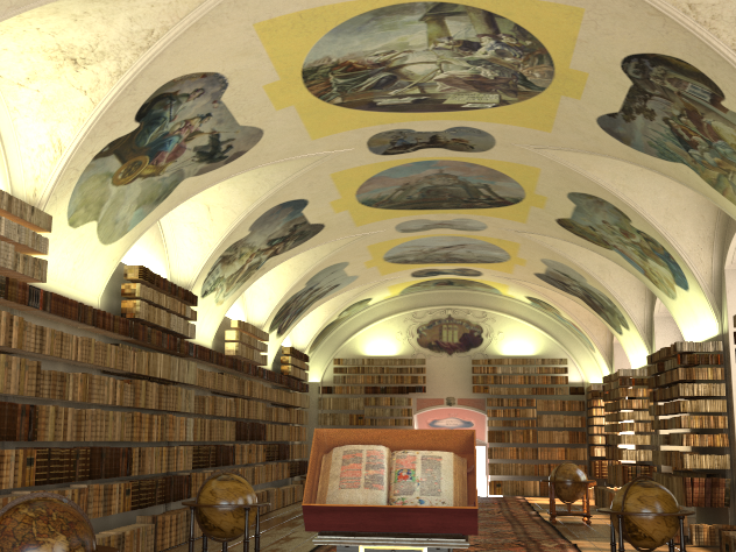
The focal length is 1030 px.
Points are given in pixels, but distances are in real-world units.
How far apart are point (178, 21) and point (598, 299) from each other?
2028cm

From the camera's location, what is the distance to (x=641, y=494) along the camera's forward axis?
555 inches

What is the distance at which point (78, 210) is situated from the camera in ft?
49.3

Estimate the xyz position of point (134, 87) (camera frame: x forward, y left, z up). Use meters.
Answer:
(13.51, 3.10, 2.50)

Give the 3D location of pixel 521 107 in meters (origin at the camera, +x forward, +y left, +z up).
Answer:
(17.21, -2.54, 2.80)

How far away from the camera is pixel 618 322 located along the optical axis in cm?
3026

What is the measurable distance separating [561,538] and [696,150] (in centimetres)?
865

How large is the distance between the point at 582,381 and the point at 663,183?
63.2 ft

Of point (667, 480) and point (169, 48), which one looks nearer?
point (169, 48)

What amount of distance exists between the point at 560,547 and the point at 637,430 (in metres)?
9.85

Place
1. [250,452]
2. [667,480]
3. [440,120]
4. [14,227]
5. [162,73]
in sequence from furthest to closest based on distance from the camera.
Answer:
[250,452] → [667,480] → [440,120] → [162,73] → [14,227]

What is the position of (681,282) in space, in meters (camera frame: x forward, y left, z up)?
(21.90, -6.54, -0.12)

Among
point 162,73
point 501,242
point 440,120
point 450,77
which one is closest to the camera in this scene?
point 162,73

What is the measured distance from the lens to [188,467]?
2059 cm

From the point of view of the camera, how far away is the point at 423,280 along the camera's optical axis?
36604 mm

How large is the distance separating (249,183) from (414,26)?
276 inches

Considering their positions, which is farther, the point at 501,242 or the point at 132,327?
the point at 501,242

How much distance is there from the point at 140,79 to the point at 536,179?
10.4 m

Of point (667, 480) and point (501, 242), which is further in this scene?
point (501, 242)

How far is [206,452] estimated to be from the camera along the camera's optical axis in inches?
870

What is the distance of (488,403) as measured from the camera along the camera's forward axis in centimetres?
3739

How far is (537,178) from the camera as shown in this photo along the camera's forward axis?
2138cm

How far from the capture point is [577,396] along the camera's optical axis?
37952 mm
